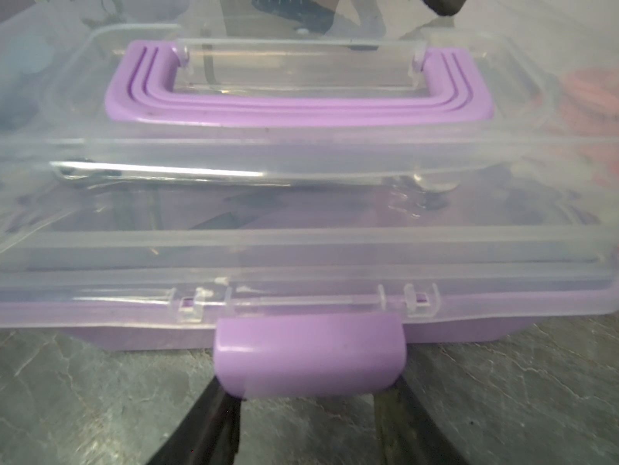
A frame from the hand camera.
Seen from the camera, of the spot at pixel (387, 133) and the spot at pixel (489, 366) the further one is the spot at pixel (489, 366).
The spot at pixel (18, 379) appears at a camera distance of 143 mm.
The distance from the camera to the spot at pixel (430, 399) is 144 mm.
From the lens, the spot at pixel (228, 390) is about 72 mm away.
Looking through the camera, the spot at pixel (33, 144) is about 70 mm away.
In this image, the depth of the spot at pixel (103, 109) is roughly 77 mm.
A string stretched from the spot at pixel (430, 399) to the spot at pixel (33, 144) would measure 193 mm.
